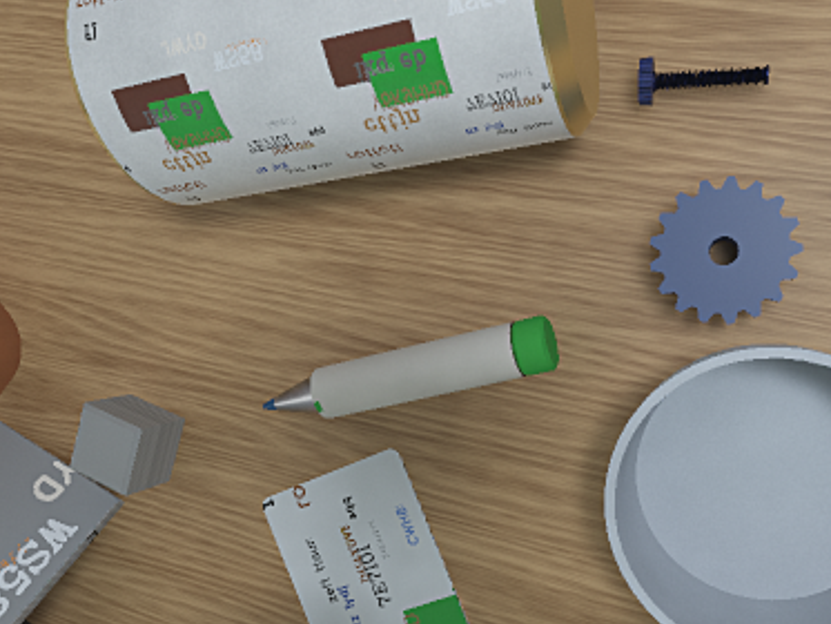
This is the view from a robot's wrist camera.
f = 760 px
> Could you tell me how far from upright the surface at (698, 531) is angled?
90 degrees
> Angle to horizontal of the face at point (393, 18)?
17 degrees
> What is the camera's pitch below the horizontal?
68 degrees
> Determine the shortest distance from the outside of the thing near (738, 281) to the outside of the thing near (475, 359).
3.2 cm
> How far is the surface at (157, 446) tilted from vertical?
0 degrees
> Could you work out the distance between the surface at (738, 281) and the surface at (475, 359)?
7.2 cm
